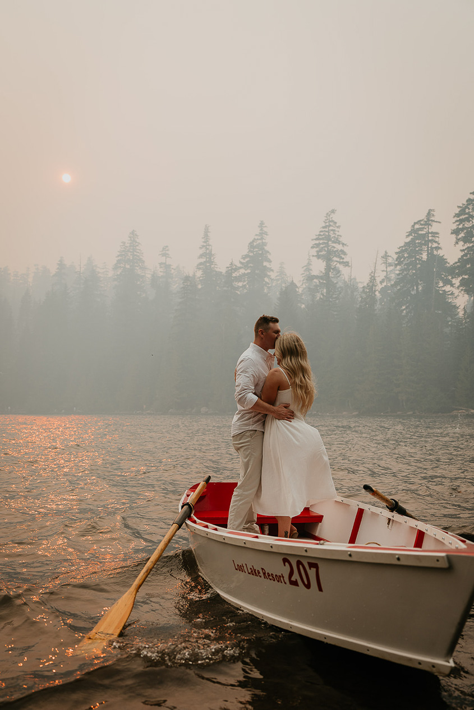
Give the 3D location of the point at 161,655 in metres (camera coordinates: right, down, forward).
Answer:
(-0.63, 2.51, 4.23)

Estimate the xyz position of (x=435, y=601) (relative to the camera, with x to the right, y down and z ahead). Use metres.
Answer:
(1.23, 1.54, 3.16)

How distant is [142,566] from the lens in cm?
661

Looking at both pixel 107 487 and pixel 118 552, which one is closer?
pixel 118 552

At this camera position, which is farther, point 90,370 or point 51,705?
point 90,370

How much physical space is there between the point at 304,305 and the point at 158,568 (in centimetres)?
7042

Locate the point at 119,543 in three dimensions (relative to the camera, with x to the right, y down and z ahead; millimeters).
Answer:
(-1783, 2875, 7719)

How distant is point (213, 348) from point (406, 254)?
92.4 feet

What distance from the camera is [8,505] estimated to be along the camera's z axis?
34.0 ft

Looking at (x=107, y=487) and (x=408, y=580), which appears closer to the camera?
(x=408, y=580)

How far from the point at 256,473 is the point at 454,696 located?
2315 millimetres

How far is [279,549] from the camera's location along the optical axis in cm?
392

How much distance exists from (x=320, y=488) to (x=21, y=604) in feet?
11.2

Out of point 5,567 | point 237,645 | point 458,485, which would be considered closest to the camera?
point 237,645

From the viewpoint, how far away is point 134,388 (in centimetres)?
6694

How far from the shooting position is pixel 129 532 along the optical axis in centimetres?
834

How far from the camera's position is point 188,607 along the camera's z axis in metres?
5.25

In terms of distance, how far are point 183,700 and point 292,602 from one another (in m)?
1.04

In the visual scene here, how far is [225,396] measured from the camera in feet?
201

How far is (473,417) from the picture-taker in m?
44.4

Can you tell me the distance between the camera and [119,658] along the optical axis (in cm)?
417

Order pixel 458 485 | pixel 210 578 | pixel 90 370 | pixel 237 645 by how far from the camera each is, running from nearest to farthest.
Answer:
pixel 237 645 < pixel 210 578 < pixel 458 485 < pixel 90 370

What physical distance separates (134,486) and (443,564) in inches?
422
